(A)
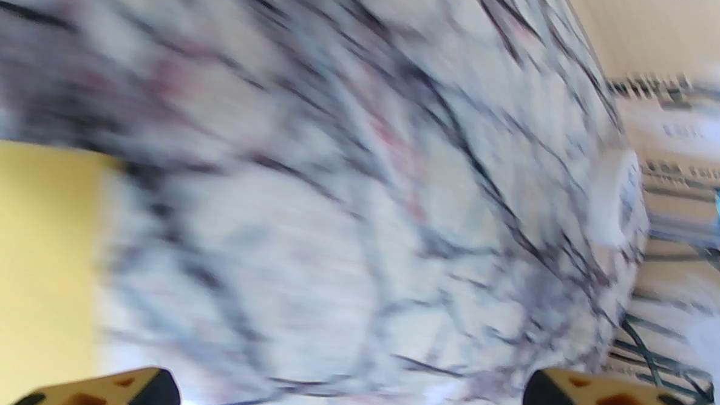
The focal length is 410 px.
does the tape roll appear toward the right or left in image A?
right
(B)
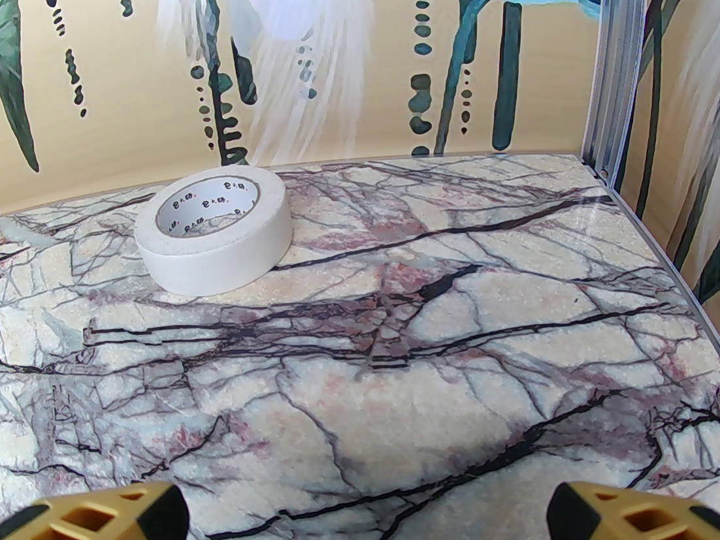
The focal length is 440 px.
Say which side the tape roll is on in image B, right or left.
left
